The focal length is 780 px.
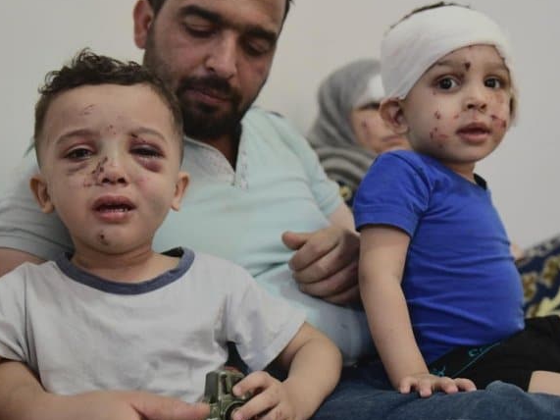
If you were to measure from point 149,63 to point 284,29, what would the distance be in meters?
0.76

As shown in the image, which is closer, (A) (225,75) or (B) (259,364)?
(B) (259,364)

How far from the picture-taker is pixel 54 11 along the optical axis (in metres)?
1.49

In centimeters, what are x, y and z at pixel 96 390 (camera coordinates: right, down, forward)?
(-22, 22, 93)

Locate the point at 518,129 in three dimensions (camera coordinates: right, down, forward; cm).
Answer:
(77, -26, 251)

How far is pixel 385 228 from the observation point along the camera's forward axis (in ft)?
3.88

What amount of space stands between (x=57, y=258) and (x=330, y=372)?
0.39m

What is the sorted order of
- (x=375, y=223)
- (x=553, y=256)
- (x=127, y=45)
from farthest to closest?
(x=553, y=256), (x=127, y=45), (x=375, y=223)

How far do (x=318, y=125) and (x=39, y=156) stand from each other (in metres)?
1.30

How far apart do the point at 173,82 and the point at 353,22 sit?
42.1 inches

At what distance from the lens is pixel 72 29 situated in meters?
1.53

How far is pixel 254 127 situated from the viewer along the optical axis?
4.99 feet

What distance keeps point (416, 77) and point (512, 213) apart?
4.53 ft

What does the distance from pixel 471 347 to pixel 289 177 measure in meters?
0.48

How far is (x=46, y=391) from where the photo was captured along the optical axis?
93 cm

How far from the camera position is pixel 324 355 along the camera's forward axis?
1.05 metres

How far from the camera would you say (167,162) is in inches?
40.2

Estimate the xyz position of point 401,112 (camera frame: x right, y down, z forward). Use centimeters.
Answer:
(20, -16, 129)

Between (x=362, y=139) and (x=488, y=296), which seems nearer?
(x=488, y=296)

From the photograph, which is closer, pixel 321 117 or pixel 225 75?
pixel 225 75

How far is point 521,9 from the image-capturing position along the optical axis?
249cm

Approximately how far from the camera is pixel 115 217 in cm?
96

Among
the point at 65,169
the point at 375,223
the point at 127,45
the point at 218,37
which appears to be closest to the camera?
the point at 65,169
